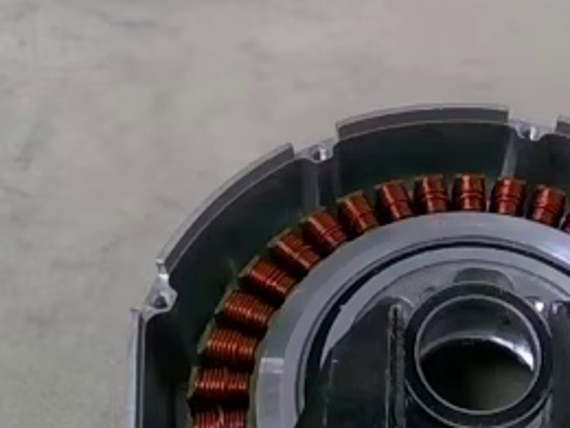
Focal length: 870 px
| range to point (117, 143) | 6.5 inches |
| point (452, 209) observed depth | 4.7 inches |
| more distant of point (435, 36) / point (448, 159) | point (435, 36) |
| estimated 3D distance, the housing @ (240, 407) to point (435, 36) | 3.6 inches |
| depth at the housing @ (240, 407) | 4.5 inches |
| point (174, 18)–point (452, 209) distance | 3.5 inches |
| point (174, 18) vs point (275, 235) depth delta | 2.5 inches |
